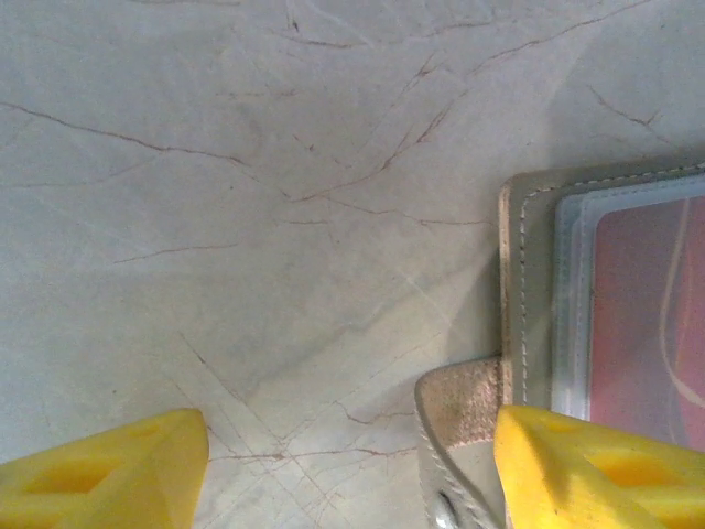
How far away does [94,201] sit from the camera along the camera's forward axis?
8.2 centimetres

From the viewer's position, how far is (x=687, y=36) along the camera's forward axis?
0.282 feet

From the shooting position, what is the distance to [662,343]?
9.2 cm

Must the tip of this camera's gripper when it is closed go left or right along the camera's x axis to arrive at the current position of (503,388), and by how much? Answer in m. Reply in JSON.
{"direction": "right", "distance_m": 0.035}

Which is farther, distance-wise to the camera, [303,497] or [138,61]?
[303,497]

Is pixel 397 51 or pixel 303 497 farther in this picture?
pixel 303 497

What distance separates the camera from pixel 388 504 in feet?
0.36

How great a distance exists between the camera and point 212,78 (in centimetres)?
7.8

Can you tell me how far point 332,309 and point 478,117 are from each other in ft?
0.16

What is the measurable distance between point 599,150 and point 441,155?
3.5 centimetres

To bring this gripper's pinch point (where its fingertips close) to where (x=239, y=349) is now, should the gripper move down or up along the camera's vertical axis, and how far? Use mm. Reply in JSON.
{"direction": "up", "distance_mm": 17}

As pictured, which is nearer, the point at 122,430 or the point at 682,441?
the point at 122,430

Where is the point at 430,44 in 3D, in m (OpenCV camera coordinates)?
(0.016, -0.042, 0.081)

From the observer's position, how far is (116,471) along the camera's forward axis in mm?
65

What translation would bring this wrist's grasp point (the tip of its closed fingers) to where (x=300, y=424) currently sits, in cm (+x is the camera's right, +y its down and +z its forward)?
(-1.1, 0.2, 0.7)

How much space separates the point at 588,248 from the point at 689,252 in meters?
0.02

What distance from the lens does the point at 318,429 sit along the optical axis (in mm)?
101

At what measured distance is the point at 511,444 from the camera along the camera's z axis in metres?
0.09

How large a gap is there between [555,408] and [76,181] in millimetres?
110

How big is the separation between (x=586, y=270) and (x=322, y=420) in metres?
0.07

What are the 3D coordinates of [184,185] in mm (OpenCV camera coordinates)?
(-31, -15, 83)

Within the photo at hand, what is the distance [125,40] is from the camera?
0.246 feet

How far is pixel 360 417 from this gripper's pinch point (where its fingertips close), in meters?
0.009

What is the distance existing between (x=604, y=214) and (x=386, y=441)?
0.07 meters

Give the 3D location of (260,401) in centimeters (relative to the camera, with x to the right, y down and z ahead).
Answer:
(-1.9, 3.1, 9.7)
